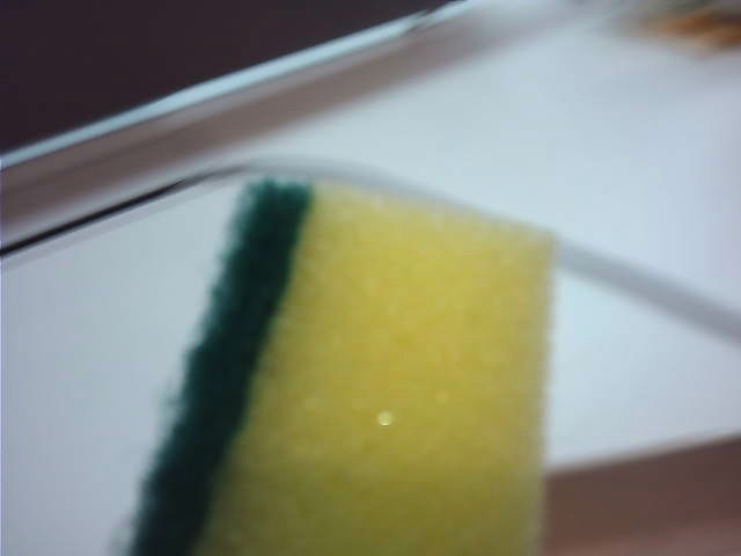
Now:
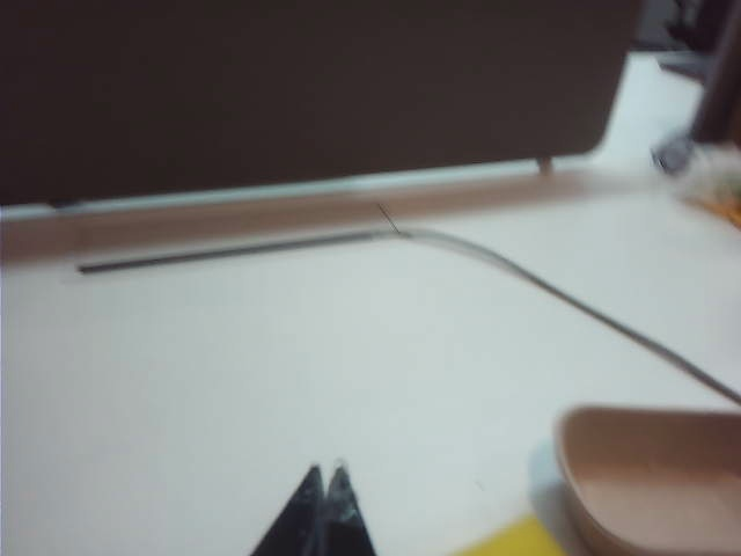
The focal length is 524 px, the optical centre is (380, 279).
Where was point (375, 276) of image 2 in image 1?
[158, 262]
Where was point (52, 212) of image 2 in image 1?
out of view
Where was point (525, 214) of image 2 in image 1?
[395, 93]
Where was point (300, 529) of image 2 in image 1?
on the gripper
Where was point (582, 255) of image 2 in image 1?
[480, 140]
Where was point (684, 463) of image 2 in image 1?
[666, 532]
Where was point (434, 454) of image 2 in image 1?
out of view
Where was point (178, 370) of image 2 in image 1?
out of view
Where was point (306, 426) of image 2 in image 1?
out of view
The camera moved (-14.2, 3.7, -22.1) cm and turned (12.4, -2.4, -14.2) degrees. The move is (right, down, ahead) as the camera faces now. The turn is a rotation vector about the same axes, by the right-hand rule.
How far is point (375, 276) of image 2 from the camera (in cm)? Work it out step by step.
Match in image 1: (158, 262)
Lens distortion: small
Corrected for the turn = (158, 262) rotated by (-12.4, 2.4, 14.2) degrees = (179, 323)
Disparity in x = 179 - 375 = -196 px
Pixels from centre = 179 - 380 = -201 px
Depth = (focal length · move right - pixels from centre · move ahead) / disparity = (524 · (-14.2) - (-201) · (-22.1)) / (-196) = (-7440.8 - 4442.1) / (-196) = -11882.9 / (-196) = 60.6 cm
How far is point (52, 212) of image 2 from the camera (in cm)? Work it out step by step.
Match in image 1: out of view, so can't triangulate
Estimated depth ≈ 67.2 cm
